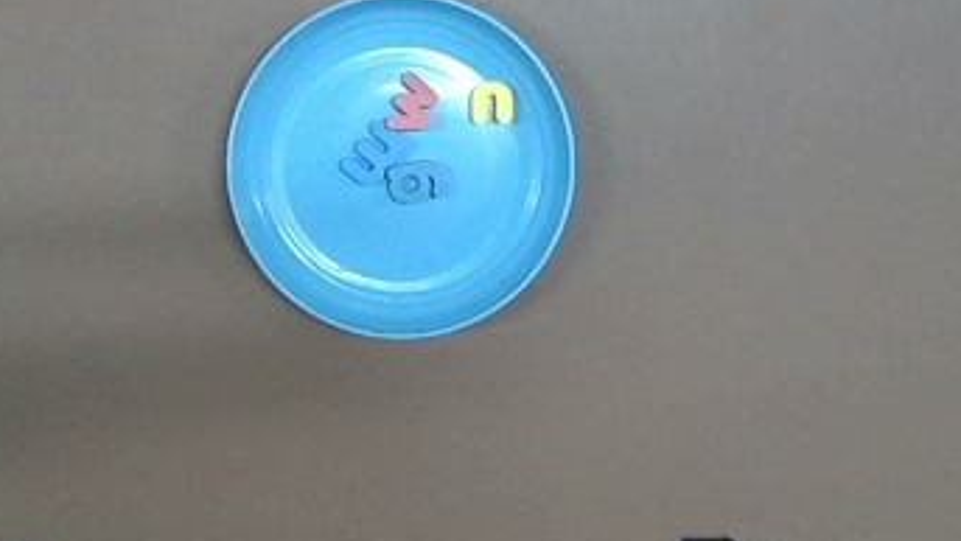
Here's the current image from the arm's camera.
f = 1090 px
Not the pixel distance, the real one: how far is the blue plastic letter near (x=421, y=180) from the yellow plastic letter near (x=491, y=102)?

Estimated: 0.061 m.

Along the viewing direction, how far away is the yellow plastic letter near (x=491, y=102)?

It's roughly 0.630 m from the lens.

